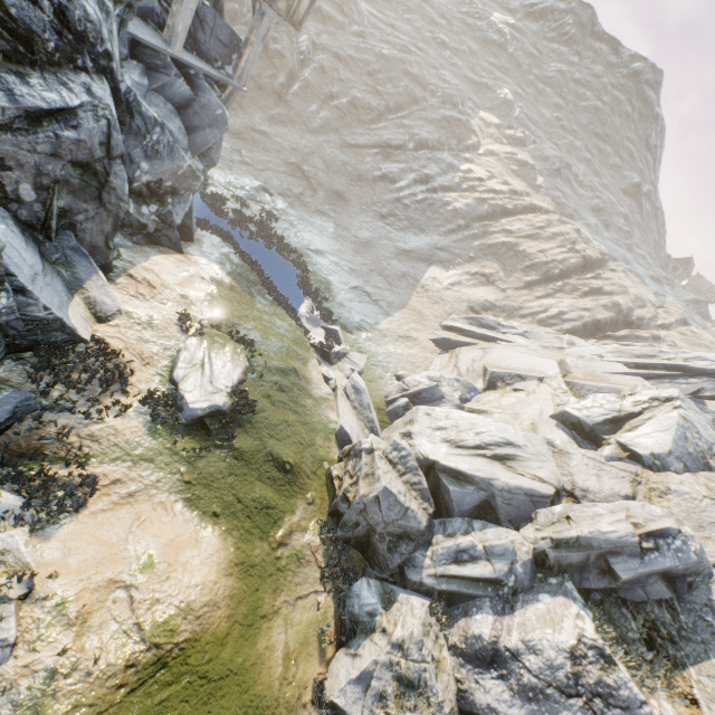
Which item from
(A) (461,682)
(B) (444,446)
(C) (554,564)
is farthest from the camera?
(B) (444,446)

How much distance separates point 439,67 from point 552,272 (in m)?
37.9

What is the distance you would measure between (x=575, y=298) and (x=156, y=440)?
36509 millimetres

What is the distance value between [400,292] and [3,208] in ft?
74.6

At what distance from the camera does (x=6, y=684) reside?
15.5ft

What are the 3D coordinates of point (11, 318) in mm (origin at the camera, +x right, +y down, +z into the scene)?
(-6589, -734, 6812)

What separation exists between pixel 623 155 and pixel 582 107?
572 inches

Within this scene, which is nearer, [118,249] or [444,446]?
[118,249]

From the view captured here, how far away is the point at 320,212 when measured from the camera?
28453mm

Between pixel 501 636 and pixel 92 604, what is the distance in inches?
367

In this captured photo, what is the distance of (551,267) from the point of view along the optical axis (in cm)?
3572

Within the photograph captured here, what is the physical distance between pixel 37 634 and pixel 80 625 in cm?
54

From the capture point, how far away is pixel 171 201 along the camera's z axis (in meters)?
13.9

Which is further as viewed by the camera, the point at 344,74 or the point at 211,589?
the point at 344,74

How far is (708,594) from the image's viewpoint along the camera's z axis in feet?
31.4

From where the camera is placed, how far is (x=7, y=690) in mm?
4652

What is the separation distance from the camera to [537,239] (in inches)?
1497

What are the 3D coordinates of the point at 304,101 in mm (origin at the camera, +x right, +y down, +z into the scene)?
(-4977, -24048, 33531)

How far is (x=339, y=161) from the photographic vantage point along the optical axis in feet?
108

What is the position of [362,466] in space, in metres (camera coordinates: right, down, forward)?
(0.16, 3.57, 11.73)

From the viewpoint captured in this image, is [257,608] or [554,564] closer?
[257,608]

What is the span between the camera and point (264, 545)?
920 centimetres

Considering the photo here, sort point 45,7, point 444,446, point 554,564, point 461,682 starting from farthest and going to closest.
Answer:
point 444,446
point 554,564
point 461,682
point 45,7
